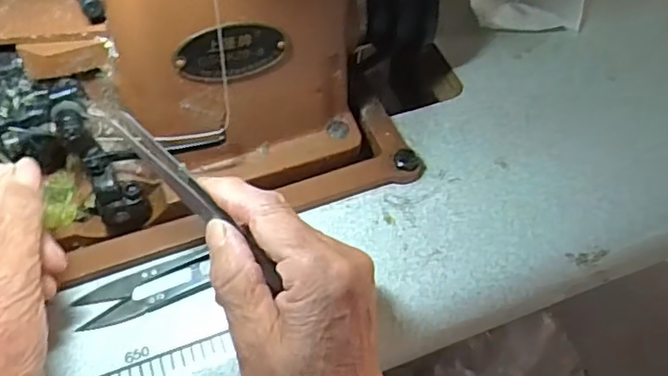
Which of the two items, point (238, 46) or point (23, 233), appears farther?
point (238, 46)

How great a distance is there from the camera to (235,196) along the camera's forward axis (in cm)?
25.9

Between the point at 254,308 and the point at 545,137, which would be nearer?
the point at 254,308

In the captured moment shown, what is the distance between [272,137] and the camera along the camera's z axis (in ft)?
1.138

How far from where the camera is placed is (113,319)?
30.4 centimetres

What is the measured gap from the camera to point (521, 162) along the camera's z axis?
36.7cm

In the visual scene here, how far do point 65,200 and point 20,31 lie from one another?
92 mm

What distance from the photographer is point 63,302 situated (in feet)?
1.008

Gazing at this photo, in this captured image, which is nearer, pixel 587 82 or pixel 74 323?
pixel 74 323

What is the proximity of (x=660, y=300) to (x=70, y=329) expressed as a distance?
20.89 inches

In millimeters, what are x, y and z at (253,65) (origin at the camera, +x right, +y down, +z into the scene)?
(-40, -62, 298)

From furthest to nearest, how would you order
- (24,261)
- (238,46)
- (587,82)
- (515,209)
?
(587,82), (515,209), (238,46), (24,261)

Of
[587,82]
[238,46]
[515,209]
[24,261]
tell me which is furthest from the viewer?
[587,82]

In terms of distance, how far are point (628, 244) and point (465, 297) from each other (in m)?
0.103

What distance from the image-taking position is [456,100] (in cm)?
39.5

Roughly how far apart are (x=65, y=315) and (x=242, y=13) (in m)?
0.177

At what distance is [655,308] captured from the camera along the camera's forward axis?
577 millimetres

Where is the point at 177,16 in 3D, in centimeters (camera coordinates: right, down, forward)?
(-6.8, -7.4, 25.5)

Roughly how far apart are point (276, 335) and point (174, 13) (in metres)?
0.143

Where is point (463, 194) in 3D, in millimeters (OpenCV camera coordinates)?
(77, 4, 352)

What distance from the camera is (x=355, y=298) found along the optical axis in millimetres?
247

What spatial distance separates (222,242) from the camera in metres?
0.260

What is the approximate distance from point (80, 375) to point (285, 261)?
0.128 m
